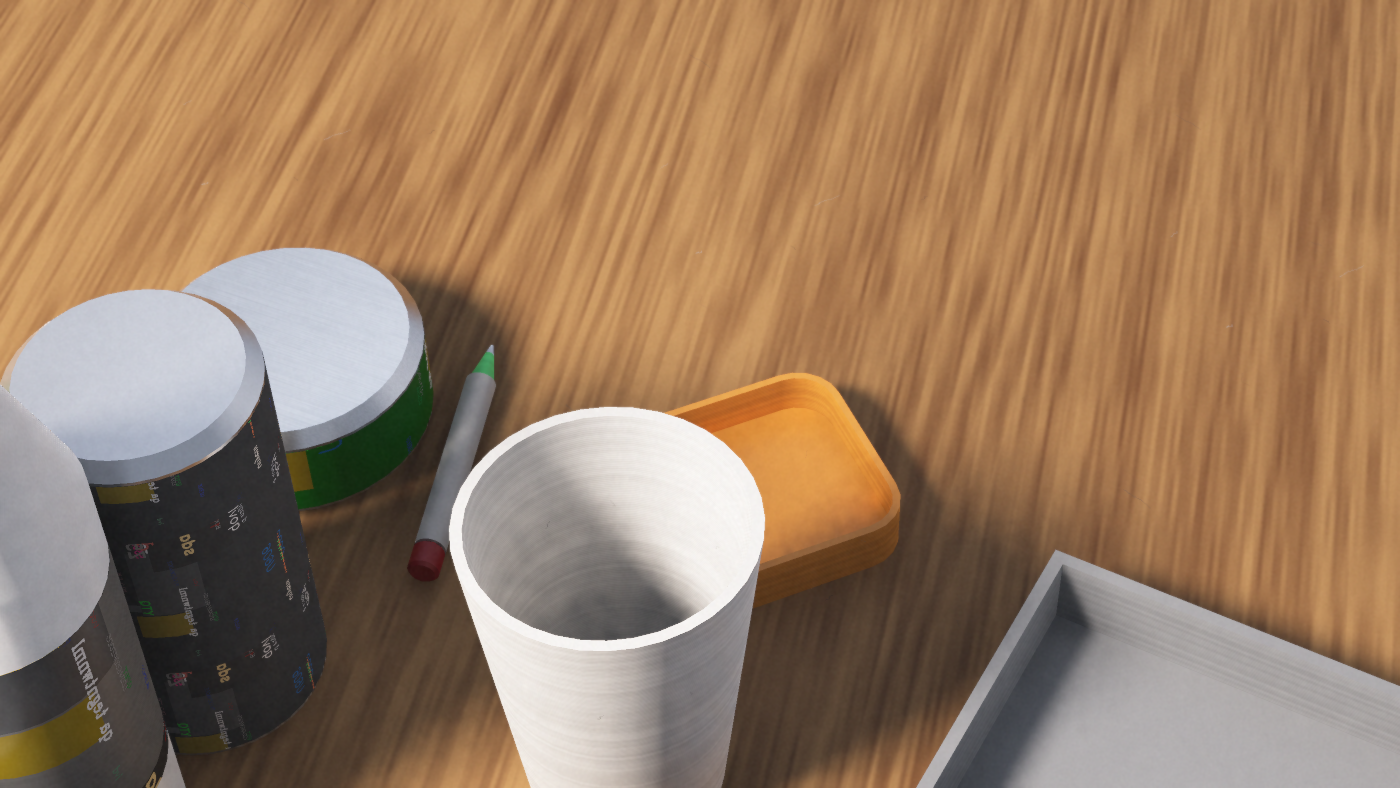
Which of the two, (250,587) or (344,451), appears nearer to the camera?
(250,587)

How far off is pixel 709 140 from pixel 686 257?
2.27 inches

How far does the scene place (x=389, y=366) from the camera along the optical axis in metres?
0.727

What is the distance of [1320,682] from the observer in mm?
661

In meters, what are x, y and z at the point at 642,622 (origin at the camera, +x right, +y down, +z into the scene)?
(-0.016, 0.062, 0.667)

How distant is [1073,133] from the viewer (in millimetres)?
842

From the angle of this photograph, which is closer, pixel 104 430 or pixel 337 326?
pixel 104 430

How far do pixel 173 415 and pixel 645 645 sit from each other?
0.130 meters

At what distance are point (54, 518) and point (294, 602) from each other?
0.396ft

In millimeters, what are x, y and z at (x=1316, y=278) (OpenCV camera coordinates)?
(198, -37, 792)

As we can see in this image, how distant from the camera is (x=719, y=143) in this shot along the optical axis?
33.18 inches

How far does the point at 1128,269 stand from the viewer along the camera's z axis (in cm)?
79.7

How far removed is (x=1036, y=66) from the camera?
0.866 meters

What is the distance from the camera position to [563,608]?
65.8 centimetres

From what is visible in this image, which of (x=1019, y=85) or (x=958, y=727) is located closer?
(x=958, y=727)

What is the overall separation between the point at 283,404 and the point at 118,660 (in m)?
0.146

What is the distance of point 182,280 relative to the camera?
2.638ft
